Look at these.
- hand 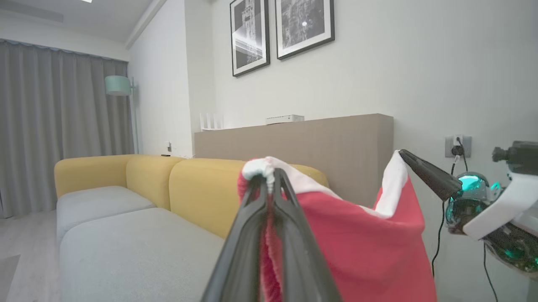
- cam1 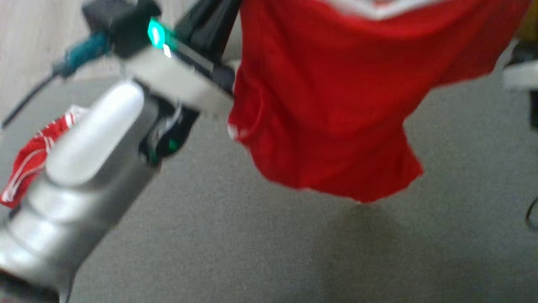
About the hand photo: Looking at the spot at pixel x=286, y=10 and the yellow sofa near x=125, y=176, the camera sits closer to the spot at pixel x=286, y=10.
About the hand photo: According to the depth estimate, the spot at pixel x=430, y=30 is 0.88 m from the camera.
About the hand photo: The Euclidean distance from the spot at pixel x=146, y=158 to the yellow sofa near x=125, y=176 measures 0.60 m.
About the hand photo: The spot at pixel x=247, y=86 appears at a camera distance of 1.72 m.
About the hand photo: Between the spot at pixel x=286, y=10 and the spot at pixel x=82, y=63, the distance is 3.08 m.
